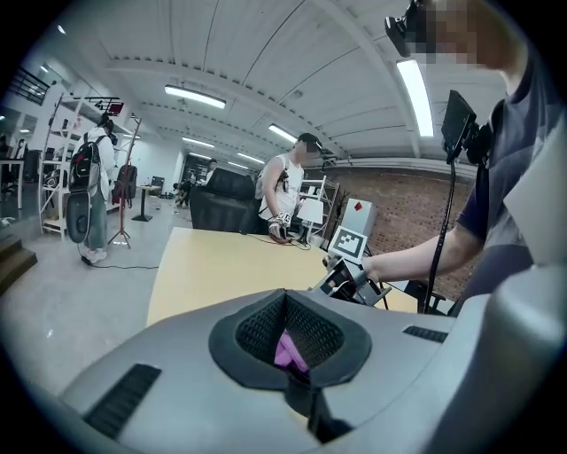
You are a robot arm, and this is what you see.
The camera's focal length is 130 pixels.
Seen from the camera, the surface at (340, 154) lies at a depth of 3.28 metres.
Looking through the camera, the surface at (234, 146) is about 4.85 metres away.
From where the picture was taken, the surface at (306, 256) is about 0.81 metres away.
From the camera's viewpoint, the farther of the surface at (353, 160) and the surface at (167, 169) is the surface at (167, 169).
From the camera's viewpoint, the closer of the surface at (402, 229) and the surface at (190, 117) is the surface at (402, 229).
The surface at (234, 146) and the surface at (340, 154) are 4.13 metres apart.
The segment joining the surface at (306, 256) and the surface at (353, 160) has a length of 3.32 metres.
